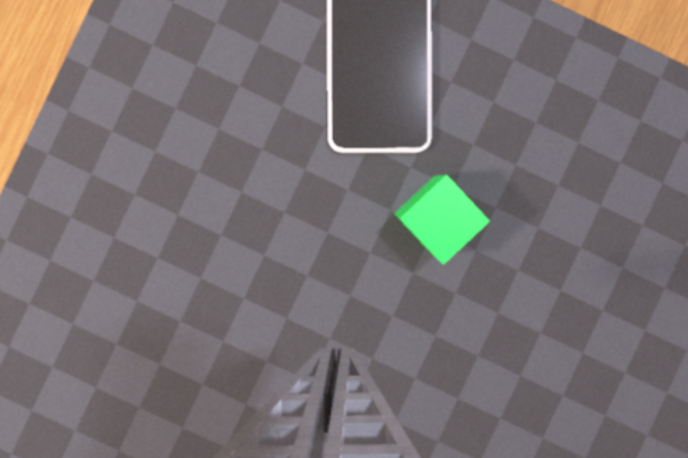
Aligning the claw with the block in the end effector's frame takes 5.8 cm right and 4.4 cm up.
The fingertips would draw level with point (x=404, y=397) after a forward move of 14.5 cm.
The phone sits 21.0 cm from the gripper's fingertips.
The side offset from the fingertips to point (x=404, y=397) works out to 3.9 cm right.
